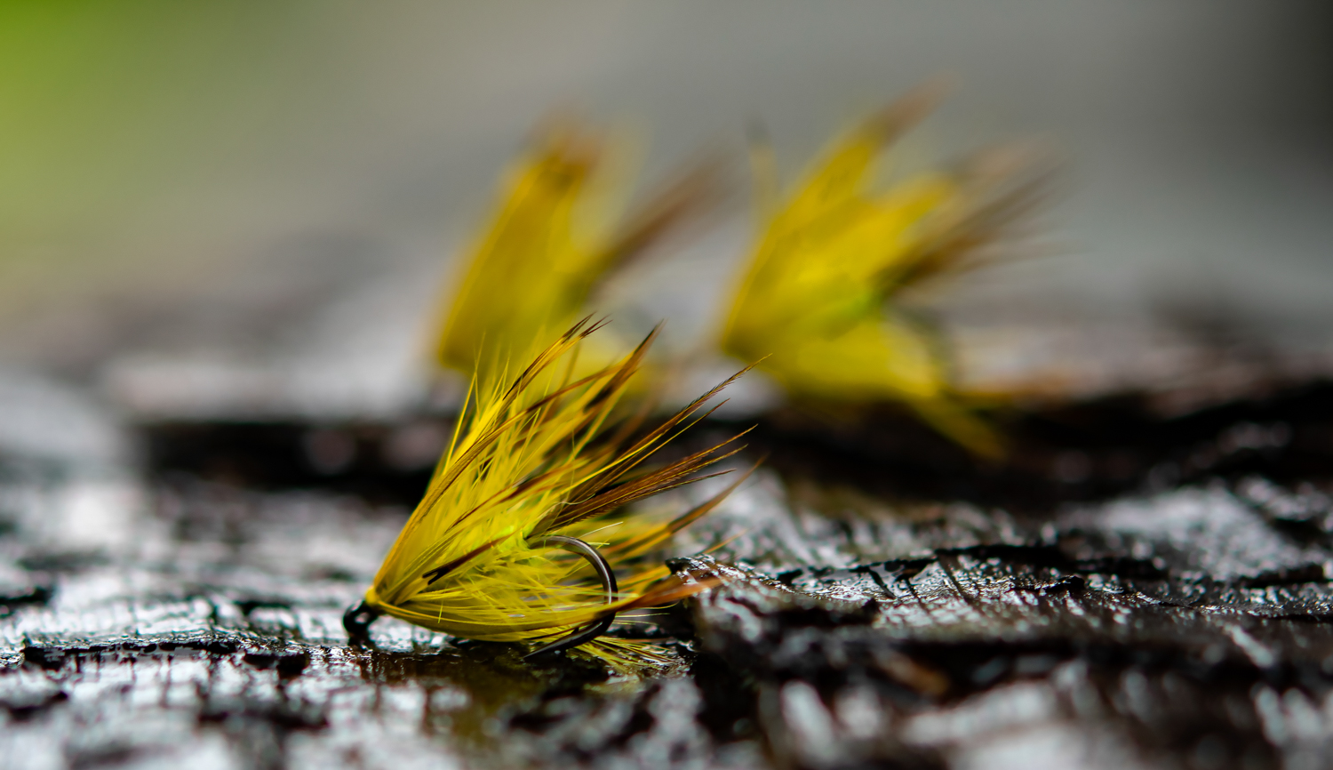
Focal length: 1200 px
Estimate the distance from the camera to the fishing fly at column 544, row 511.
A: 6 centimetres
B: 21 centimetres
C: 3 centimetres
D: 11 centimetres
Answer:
A
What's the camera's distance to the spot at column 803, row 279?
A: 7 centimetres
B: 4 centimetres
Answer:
A
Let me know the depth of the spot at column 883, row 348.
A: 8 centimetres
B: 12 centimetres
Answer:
A
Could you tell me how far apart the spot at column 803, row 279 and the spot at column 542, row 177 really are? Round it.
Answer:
2 centimetres
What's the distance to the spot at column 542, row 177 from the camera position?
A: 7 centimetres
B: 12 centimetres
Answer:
A
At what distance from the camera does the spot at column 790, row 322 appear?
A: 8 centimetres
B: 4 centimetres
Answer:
A
